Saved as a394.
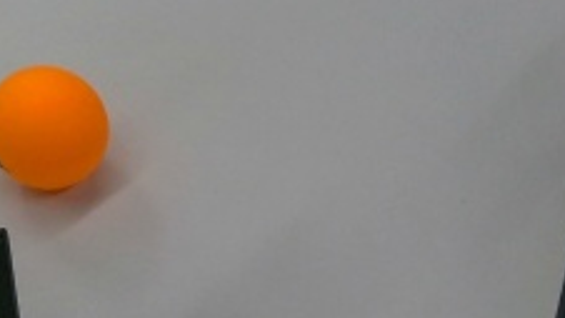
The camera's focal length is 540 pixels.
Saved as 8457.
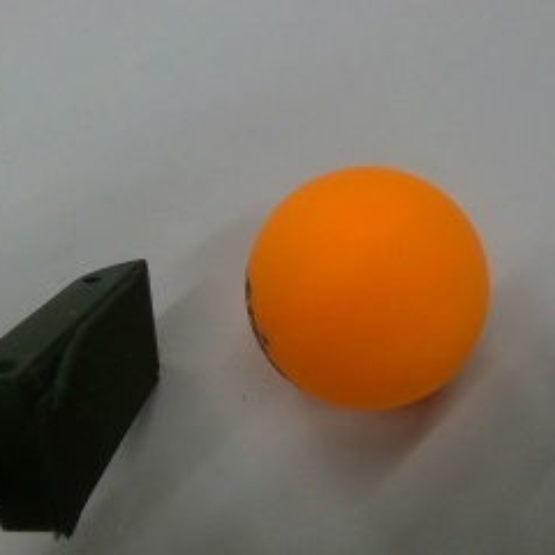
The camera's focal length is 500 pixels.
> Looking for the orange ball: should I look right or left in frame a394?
left
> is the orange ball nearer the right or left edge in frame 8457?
right
